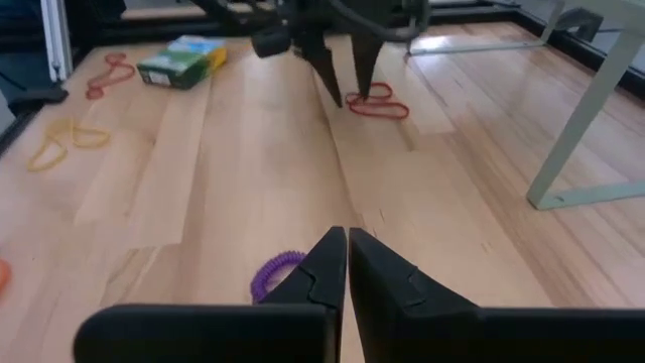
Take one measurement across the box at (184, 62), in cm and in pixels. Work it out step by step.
Real span ~ 11.5 cm
Endpoints: (150, 83), (221, 40)
Apparent span = sqrt((221 - 150)**2 + (83 - 40)**2) = 83 px
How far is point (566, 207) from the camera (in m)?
0.272
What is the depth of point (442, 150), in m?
0.327
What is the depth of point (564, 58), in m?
0.480
